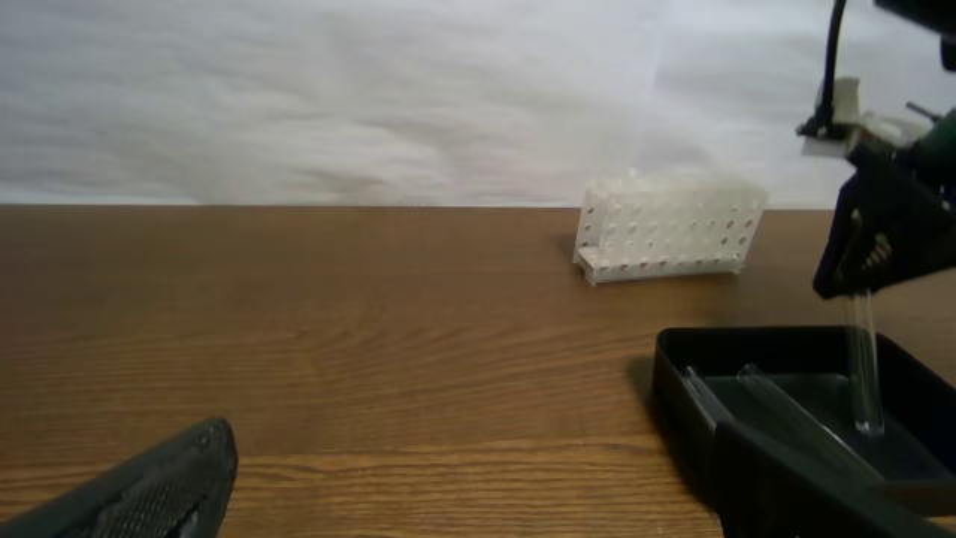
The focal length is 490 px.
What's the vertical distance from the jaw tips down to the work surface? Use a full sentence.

To bring its tips level with the work surface, the hand must descend 17.2 centimetres.

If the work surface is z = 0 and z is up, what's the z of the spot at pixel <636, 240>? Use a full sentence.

The spot at pixel <636, 240> is 4.5 centimetres above the work surface.

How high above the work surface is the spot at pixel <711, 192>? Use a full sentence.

Relative to the work surface, the height of the spot at pixel <711, 192> is 9.4 centimetres.

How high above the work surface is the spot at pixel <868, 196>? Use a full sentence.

Measured up from the work surface, the spot at pixel <868, 196> is at 15.5 centimetres.

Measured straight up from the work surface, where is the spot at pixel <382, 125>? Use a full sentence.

Relative to the work surface, the height of the spot at pixel <382, 125> is 10.2 centimetres.

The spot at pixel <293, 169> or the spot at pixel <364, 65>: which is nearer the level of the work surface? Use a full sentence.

Of the spot at pixel <293, 169> and the spot at pixel <364, 65>, the spot at pixel <293, 169> is lower.

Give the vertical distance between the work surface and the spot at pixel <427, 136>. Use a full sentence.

Relative to the work surface, the height of the spot at pixel <427, 136> is 8.9 centimetres.

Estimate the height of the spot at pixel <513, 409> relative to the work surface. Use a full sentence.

Relative to the work surface, the height of the spot at pixel <513, 409> is 0.0 centimetres.

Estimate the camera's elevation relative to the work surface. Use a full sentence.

The camera is 25.2 centimetres above the work surface.

